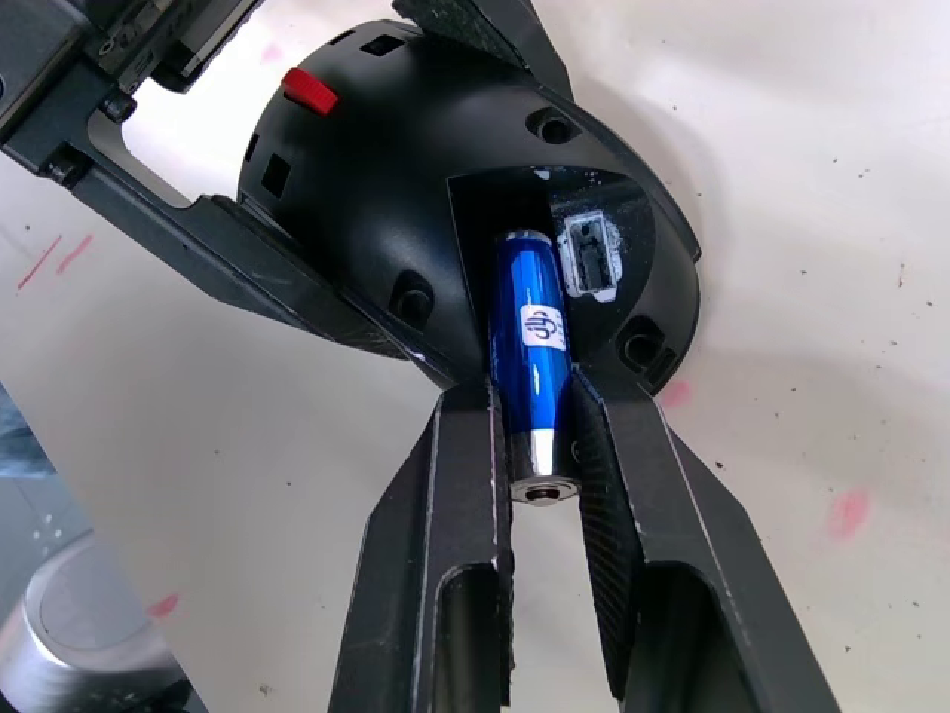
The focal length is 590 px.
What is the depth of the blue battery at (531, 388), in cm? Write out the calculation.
Real span ≈ 4.7 cm
Edge pixels: (524, 230), (537, 503)
Apparent span = √((537 - 524)² + (503 - 230)²) = 273 px
Depth = focal length × real span / apparent span = 590 × 4.7 / 273 = 10.2 cm
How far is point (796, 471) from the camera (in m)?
0.107
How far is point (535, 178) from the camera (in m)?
0.101
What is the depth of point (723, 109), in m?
0.125
